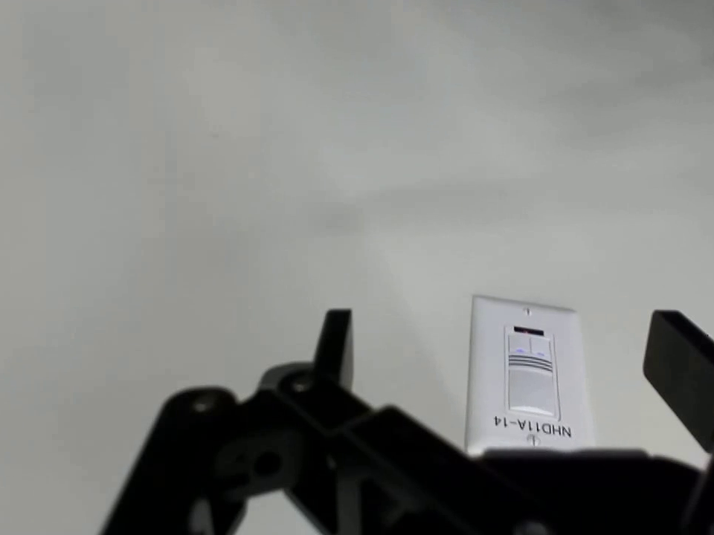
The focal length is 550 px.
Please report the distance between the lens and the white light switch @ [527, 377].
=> 35.6 cm
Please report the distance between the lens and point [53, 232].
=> 44.0 cm
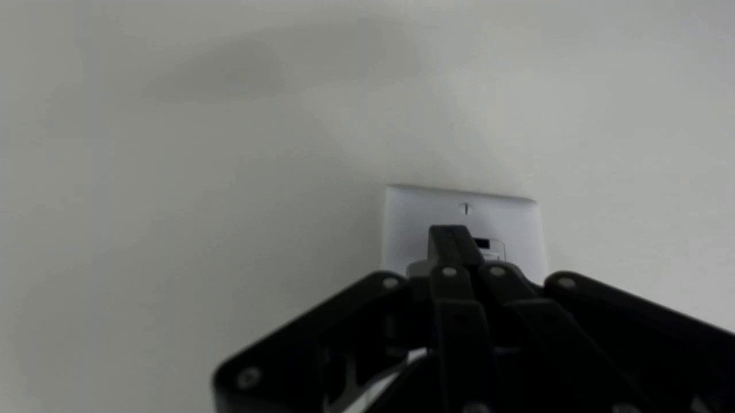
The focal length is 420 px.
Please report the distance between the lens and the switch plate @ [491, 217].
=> 20.3 cm
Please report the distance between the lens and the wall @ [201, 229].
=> 22.2 cm
